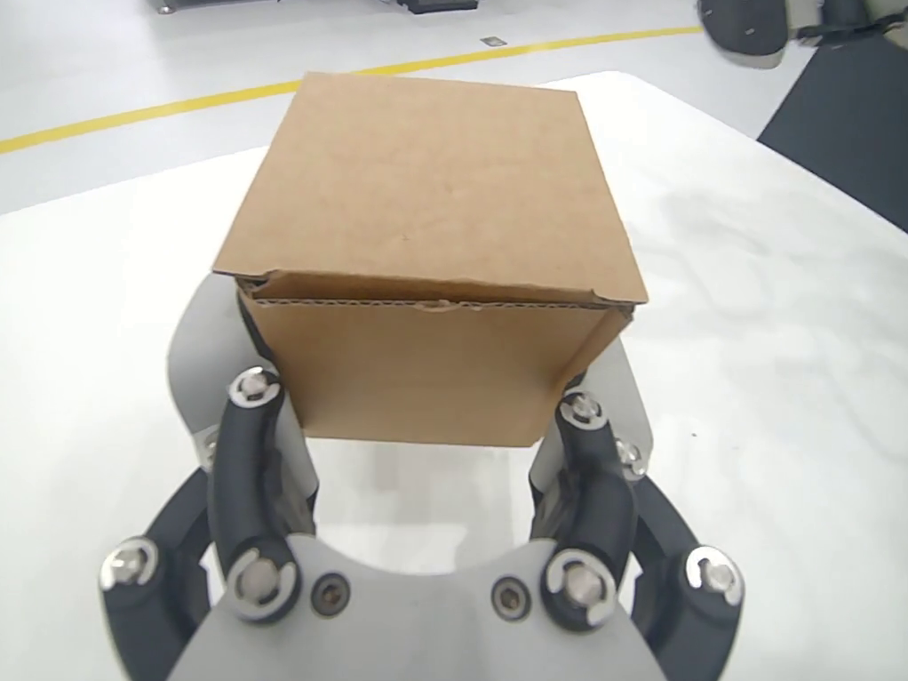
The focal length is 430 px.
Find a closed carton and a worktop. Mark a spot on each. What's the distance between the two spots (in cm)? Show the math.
Closed carton: pixel (425, 216), depth: about 8.8 cm
Worktop: pixel (43, 359), depth: about 20.9 cm
Gap across the image: about 20.0 cm
Depth gap = 20.9 - 8.8 = 12.1 cm
Total distance = sqrt(gap across the image^2 + depth gap^2) = sqrt(20.0^2 + 12.1^2) = 23.4 cm
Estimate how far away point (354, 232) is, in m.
0.085
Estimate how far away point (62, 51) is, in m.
1.902
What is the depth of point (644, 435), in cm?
9.1
